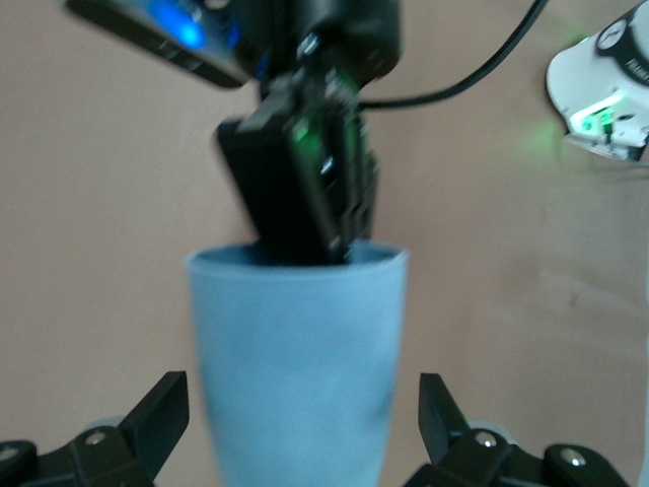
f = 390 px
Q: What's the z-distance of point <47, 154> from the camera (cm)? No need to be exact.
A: Somewhere near 48 centimeters.
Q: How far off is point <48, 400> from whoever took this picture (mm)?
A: Maybe 439 millimeters.
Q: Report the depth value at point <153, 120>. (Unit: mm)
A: About 516 millimeters.
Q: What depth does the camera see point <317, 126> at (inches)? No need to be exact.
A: Depth: 6 inches.
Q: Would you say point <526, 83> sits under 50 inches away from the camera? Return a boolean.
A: True
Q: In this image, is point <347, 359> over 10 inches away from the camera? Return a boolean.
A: False
